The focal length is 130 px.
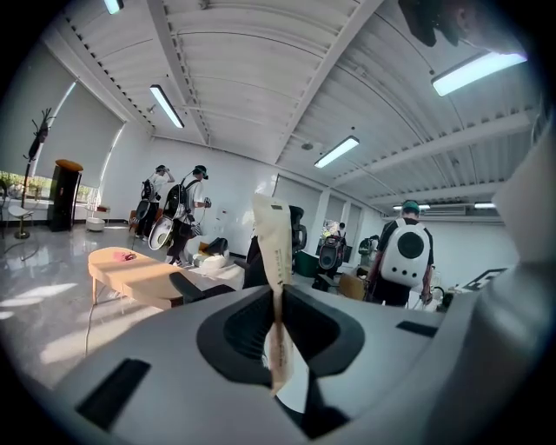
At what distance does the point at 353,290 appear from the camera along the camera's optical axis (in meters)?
2.353

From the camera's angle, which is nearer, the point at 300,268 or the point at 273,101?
the point at 273,101

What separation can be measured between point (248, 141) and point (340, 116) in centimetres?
209.2

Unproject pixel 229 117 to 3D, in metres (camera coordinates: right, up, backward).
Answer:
(-0.938, 2.029, -2.067)

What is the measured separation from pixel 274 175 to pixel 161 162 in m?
3.214

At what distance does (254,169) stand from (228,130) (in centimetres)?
120.7

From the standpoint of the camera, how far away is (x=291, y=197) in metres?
3.745

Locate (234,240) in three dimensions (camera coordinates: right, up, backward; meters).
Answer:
(-1.123, -0.470, -3.234)

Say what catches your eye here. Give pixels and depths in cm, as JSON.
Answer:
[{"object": "flat beige paper-wrapped toothbrush", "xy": [274, 239], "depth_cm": 10.8}]

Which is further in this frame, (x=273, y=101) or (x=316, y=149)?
(x=316, y=149)

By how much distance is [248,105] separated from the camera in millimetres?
1723

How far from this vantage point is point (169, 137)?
2.684 metres

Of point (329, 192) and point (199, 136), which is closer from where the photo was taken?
point (199, 136)

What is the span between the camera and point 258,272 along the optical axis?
1.454 feet

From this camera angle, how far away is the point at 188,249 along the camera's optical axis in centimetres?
215.7

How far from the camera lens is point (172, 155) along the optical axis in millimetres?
2757

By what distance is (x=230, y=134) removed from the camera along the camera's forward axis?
8.540ft

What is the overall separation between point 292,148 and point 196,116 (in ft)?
7.033
